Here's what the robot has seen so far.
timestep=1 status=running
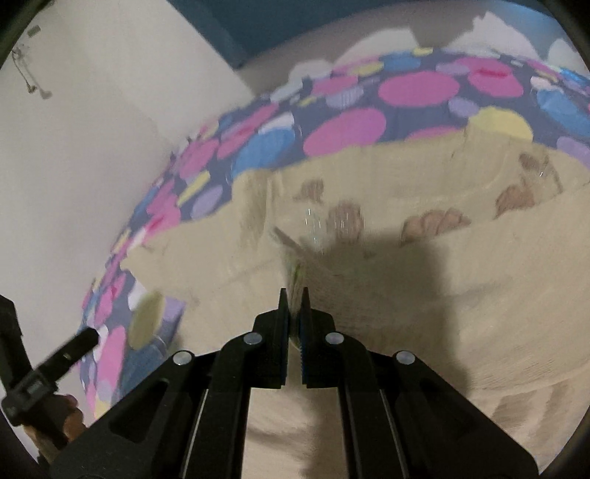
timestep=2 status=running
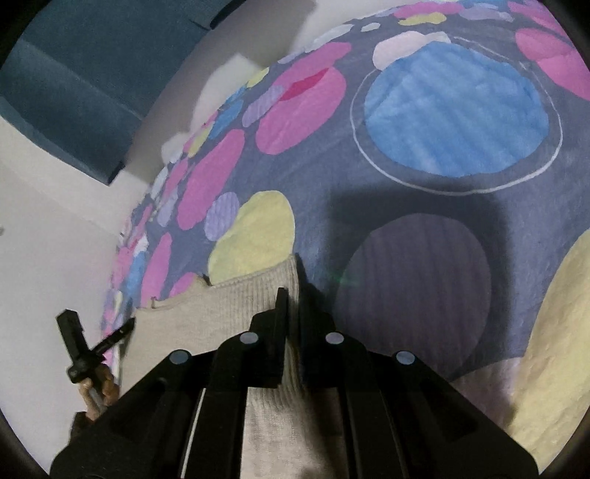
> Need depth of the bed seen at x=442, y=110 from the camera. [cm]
9.6 centimetres
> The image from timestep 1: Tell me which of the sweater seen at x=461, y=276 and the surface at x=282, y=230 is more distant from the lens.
The surface at x=282, y=230
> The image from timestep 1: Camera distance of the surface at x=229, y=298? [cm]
20.4 centimetres
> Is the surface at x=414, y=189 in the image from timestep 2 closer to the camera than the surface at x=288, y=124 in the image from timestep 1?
Yes
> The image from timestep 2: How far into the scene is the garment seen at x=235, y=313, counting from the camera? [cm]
14.2 centimetres
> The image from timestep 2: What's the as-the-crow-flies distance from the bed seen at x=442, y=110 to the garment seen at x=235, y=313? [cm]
18.4 centimetres
